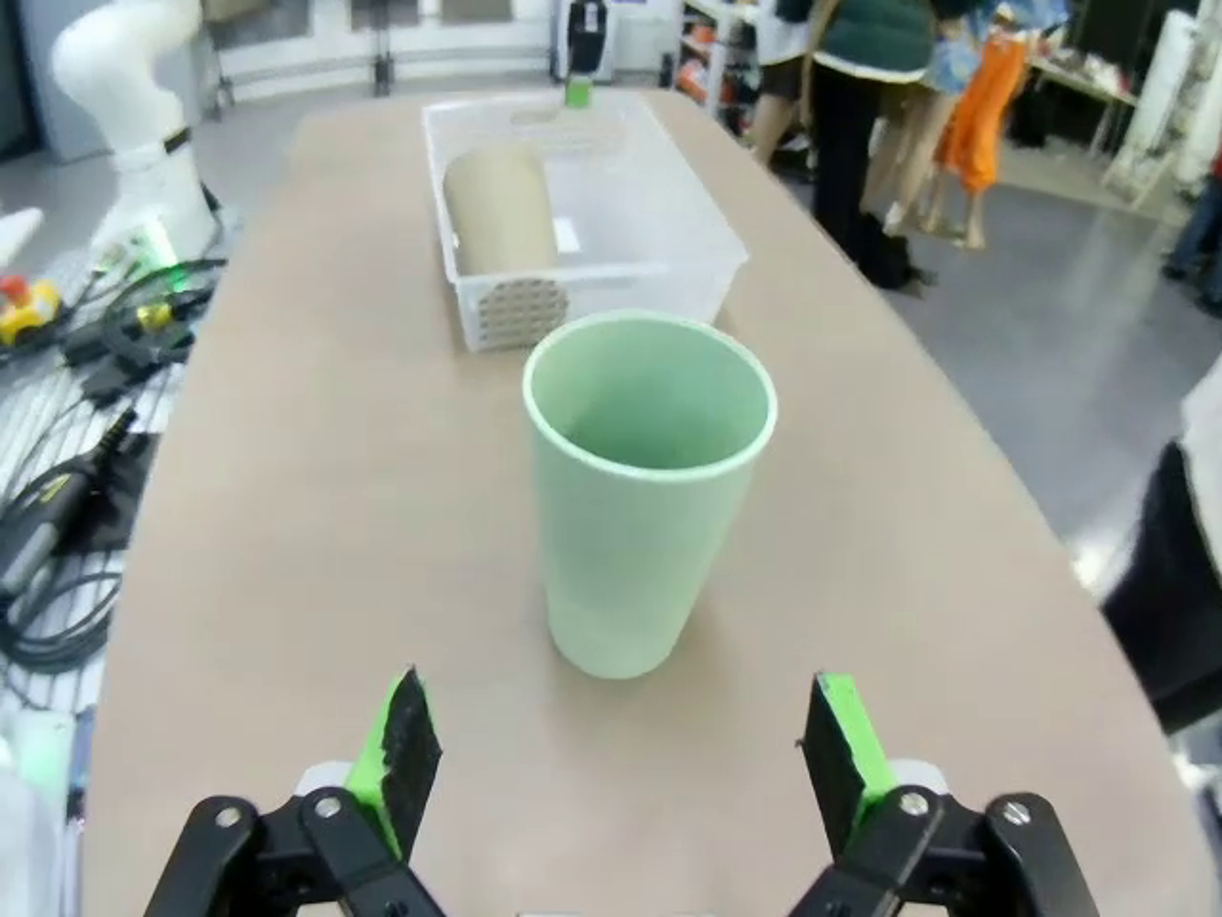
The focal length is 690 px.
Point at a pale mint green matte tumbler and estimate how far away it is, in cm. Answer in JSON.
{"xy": [652, 409], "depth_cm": 28.5}
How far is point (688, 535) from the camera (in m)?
0.23
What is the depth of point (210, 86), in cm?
294.2
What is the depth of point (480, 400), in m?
0.45
